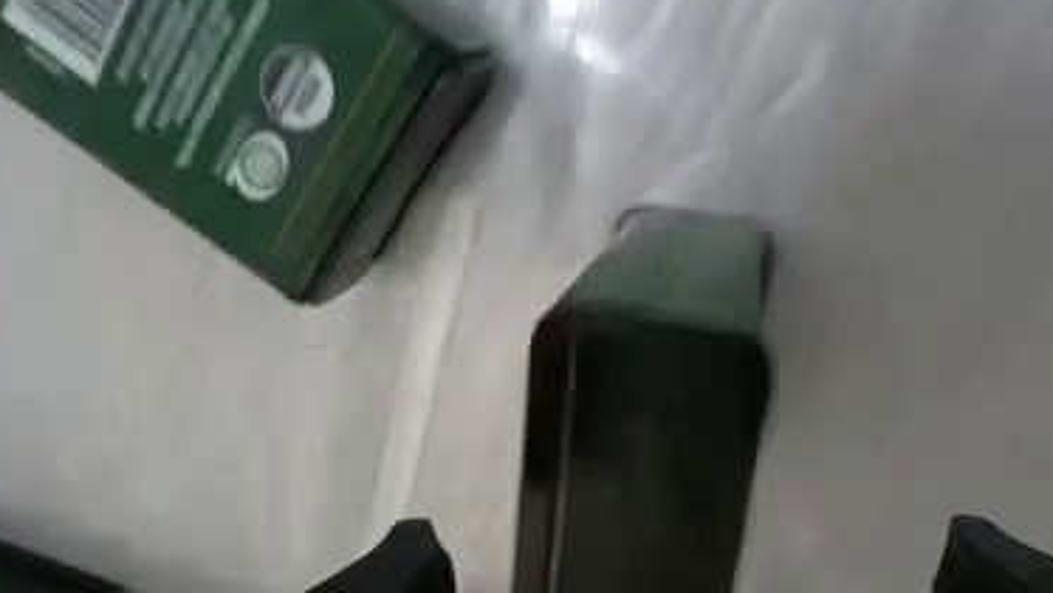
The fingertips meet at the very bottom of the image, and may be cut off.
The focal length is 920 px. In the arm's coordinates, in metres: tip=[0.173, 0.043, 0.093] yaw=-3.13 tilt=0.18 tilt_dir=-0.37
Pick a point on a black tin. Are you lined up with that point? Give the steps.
Black tin: pixel (642, 461)
Going straight down, the gripper lands at: (698, 525)
Gap right in the image ≈ -0.008 m
Gap up in the image ≈ 0.009 m
Image right, in the arm's axes = (cos(yaw), sin(yaw)) = (cos(-3.13), sin(-3.13)) = (-1.000, -0.012)
Image up, in the arm's axes = (-sin(yaw), cos(yaw)) = (0.012, -1.000)
Move = gap right × image right + gap up × image up = -0.008 × (-1.000, -0.012) + 0.009 × (0.012, -1.000) = (0.008, -0.009) m
New position = tip + move = (0.173, 0.043) + (0.008, -0.009) = (0.181, 0.034) m
Distance to move = √(0.008² + (-0.009)²) = 0.012 m
Lined up (within 0.02 m)? 0.012 < 0.02, so yes
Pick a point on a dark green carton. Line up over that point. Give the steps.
Dark green carton: pixel (207, 74)
Going straight down, the gripper lands at: (698, 525)
Gap right in the image ≈ -0.095 m
Gap up in the image ≈ 0.063 m
Image right, in the arm's axes = (cos(yaw), sin(yaw)) = (cos(-3.13), sin(-3.13)) = (-1.000, -0.012)
Image up, in the arm's axes = (-sin(yaw), cos(yaw)) = (0.012, -1.000)
Move = gap right × image right + gap up × image up = -0.095 × (-1.000, -0.012) + 0.063 × (0.012, -1.000) = (0.096, -0.062) m
New position = tip + move = (0.173, 0.043) + (0.096, -0.062) = (0.269, -0.019) m
Distance to move = √(0.096² + (-0.062)²) = 0.114 m
Lined up to begin with (within 0.02 m)? 0.114 ≥ 0.02, so no
